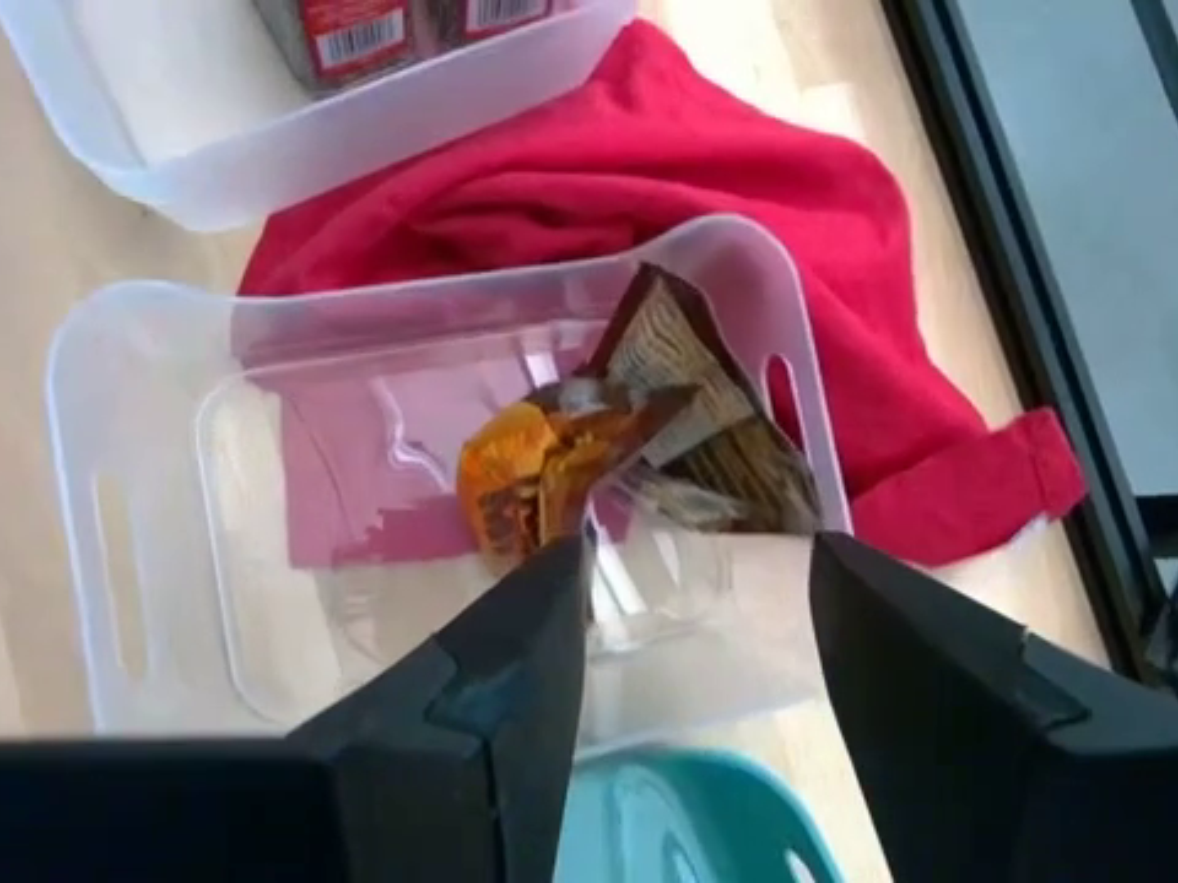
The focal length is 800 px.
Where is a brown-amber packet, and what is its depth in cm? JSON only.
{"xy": [720, 450], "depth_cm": 21.3}
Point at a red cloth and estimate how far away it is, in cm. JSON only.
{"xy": [649, 150], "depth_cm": 26.1}
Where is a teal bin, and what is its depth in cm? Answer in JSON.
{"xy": [681, 818], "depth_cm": 28.1}
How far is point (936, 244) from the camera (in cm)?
34.0
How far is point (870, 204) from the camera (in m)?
0.304
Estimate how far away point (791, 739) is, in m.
0.301
